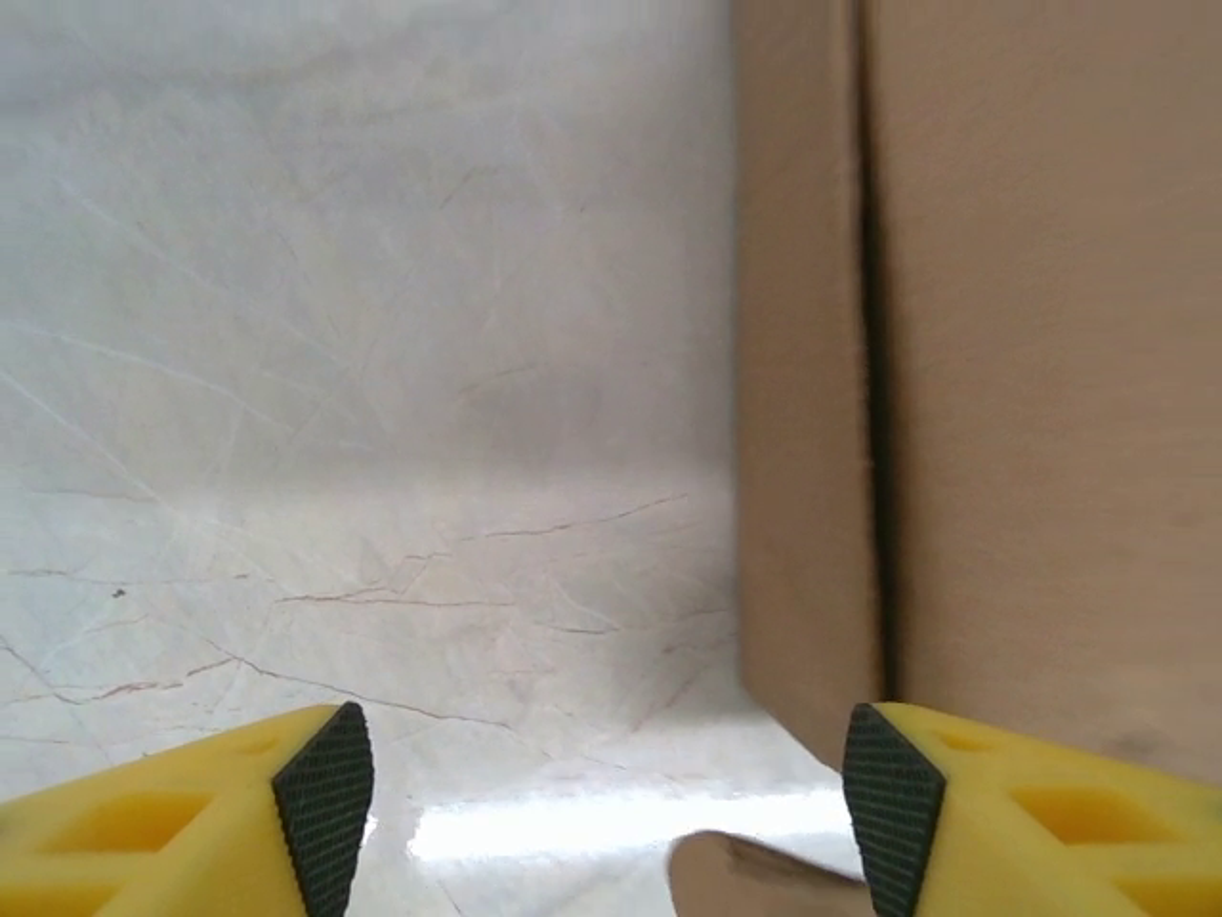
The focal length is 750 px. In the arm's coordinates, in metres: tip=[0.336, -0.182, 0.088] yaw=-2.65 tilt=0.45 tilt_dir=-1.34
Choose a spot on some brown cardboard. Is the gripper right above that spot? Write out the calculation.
Brown cardboard: at (804, 469)
Where the gripper would land: (565, 617)
Offset right in the image ≈ 0.040 m
Offset up in the image ≈ 0.033 m
Image right, in the arm's axes = (cos(yaw), sin(yaw)) = (cos(-2.65), sin(-2.65)) = (-0.882, -0.472)
Image up, in the arm's axes = (-sin(yaw), cos(yaw)) = (0.472, -0.882)
Move = offset right × image right + offset up × image up = 0.040 × (-0.882, -0.472) + 0.033 × (0.472, -0.882) = (-0.020, -0.048) m
New position = tip + move = (0.336, -0.182) + (-0.020, -0.048) = (0.316, -0.230) m
Distance to move = √((-0.020)² + (-0.048)²) = 0.052 m
Lined up (within 0.02 m)? 0.052 ≥ 0.02, so no
